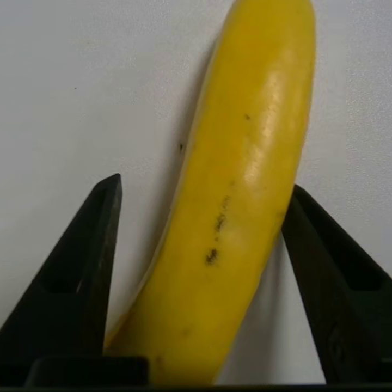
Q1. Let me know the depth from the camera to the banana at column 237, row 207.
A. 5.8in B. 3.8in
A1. B. 3.8in

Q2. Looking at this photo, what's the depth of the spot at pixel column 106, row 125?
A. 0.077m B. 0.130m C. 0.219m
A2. B. 0.130m

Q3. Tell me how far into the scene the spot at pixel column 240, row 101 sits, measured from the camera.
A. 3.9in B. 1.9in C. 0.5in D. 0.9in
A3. A. 3.9in

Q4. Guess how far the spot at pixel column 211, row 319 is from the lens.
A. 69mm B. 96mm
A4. B. 96mm

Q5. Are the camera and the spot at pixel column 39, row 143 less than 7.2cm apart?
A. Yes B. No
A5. B. No

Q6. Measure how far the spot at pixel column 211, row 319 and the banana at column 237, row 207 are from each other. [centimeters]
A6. 3.1cm.

